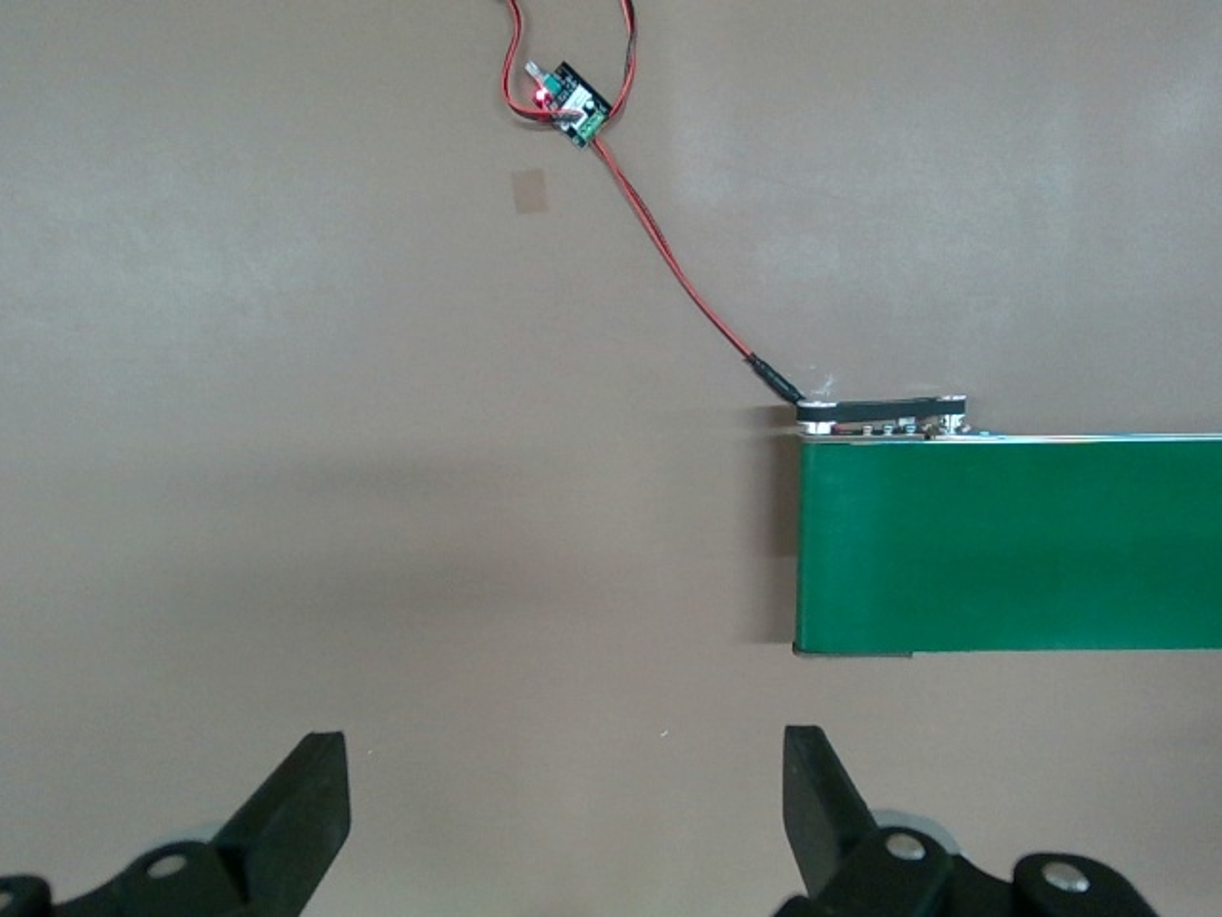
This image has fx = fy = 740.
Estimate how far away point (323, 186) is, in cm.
53.8
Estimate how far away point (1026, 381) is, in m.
0.546
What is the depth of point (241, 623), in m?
0.603
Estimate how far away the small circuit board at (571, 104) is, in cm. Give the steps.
Physical size ≈ 4.9 cm
Endpoints: (547, 80), (597, 130)
Apparent size = √((597 − 547)² + (130 − 80)²) = 71 px
Distance = focal length × physical size / apparent size = 740 × 4.9 / 71 = 51.1 cm
